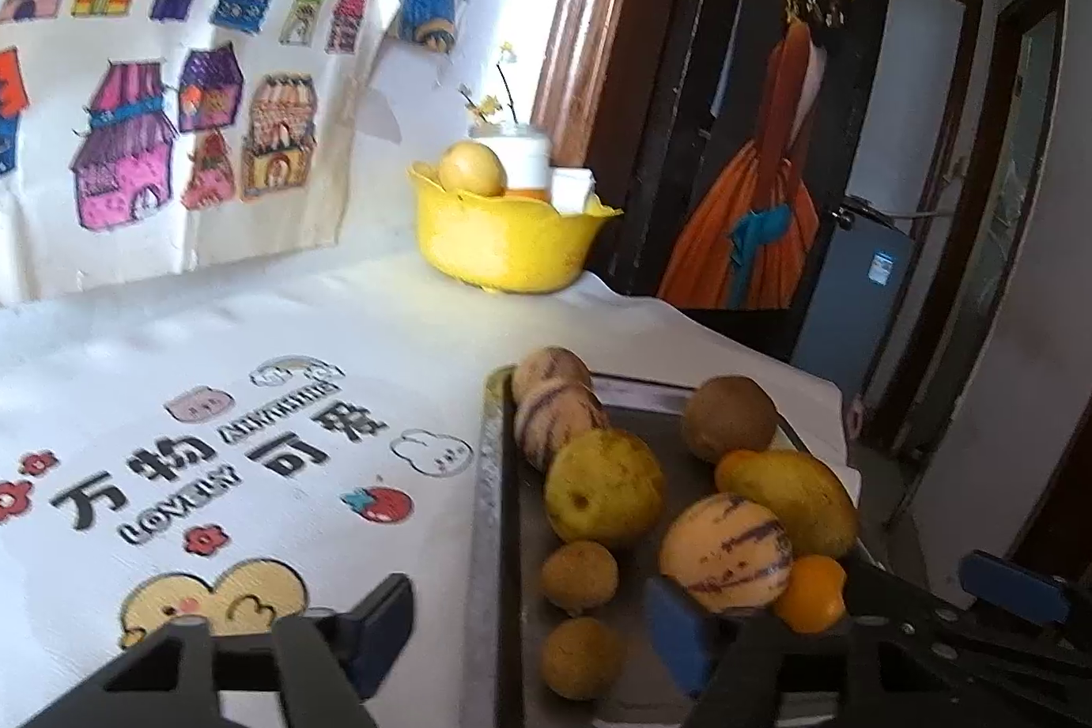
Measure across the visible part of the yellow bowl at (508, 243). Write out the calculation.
True size ≈ 16.7 cm
Edges: (416, 218), (588, 252)
Apparent size = sqrt((588 - 416)^2 + (252 - 218)^2) = 175 px
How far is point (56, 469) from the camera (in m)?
0.203
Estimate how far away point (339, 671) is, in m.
0.079
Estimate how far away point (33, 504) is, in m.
0.182
